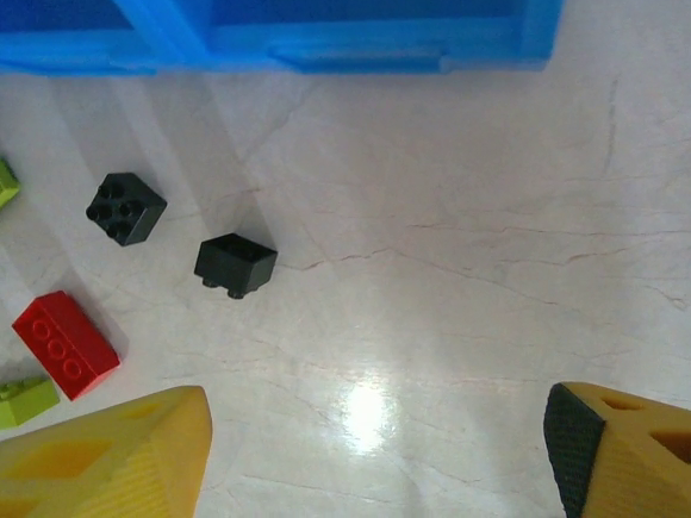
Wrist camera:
Would the horizontal pixel coordinate of the centre be larger than that of the lime-green lego at (20,399)?
Answer: yes
Of right or left, which half of the picture contains the red lego at (55,328)?
Answer: left
With the picture turned half a revolution, where would the red lego at (55,328) lie relative to the gripper, right or left?
Answer: right
